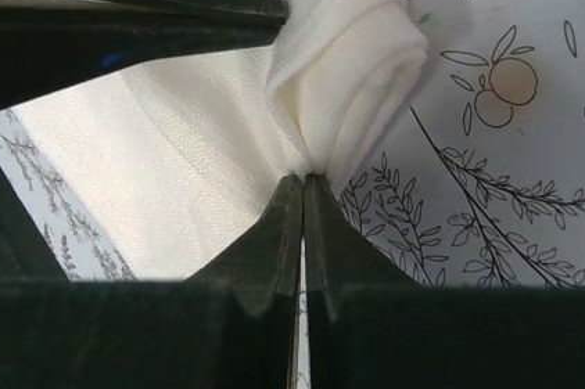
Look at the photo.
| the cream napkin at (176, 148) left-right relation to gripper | left |
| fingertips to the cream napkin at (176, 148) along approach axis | 0.8 inches |
